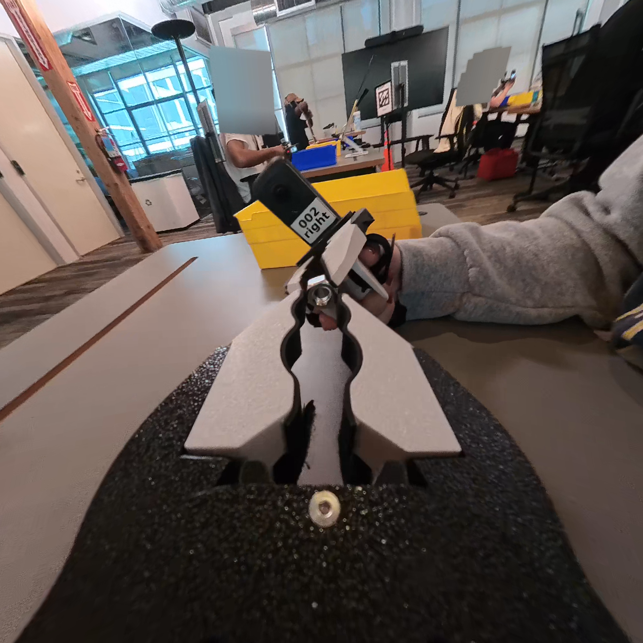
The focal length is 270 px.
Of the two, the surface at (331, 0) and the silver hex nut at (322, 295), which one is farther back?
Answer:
Farther: the surface at (331, 0)
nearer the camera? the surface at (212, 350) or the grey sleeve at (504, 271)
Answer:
That's the grey sleeve at (504, 271).
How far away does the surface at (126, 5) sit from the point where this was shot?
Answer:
329.2 cm from the camera.
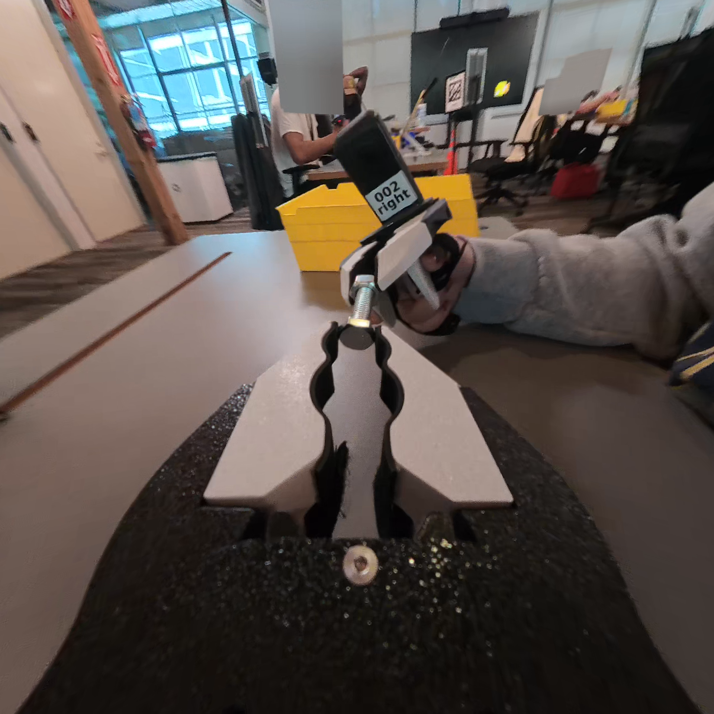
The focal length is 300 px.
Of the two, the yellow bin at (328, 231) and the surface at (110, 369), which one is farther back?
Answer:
Farther: the yellow bin at (328, 231)
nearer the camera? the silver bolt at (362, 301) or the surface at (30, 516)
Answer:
That's the silver bolt at (362, 301).
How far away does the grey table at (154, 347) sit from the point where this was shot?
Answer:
35.9 cm from the camera.
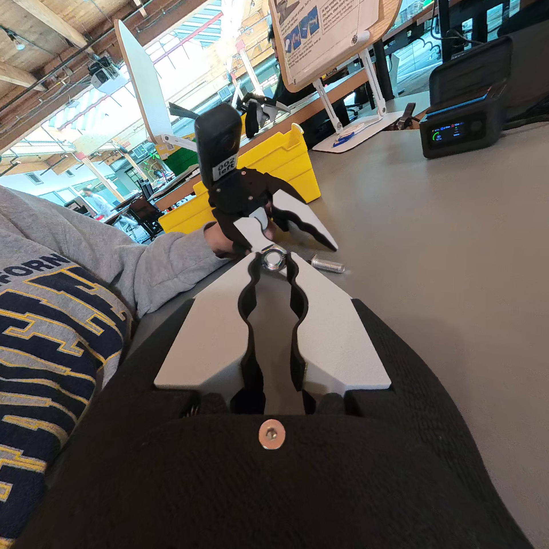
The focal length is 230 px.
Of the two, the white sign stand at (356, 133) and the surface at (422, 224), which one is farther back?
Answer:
Farther: the white sign stand at (356, 133)
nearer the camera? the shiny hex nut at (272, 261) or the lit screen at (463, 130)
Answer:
That's the shiny hex nut.
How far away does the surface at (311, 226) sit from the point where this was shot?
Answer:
26.1 cm from the camera.
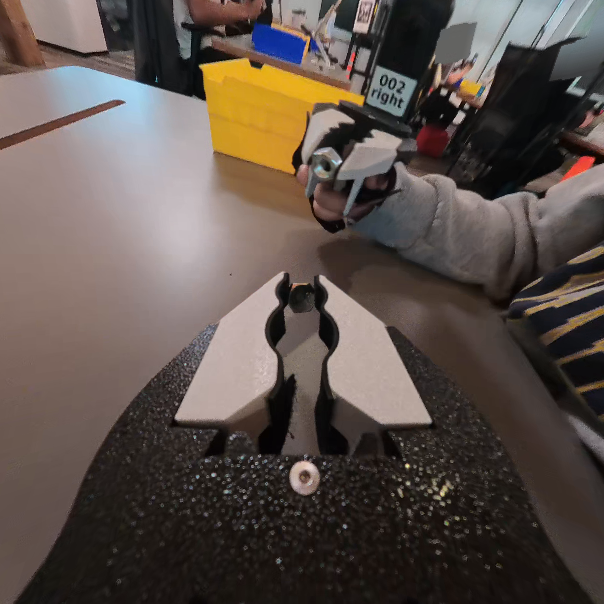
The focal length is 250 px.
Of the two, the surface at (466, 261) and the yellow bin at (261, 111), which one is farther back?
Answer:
Farther: the yellow bin at (261, 111)
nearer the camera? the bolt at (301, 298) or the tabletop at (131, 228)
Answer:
That's the bolt.
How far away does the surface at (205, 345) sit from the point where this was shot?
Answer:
8.6 cm from the camera.
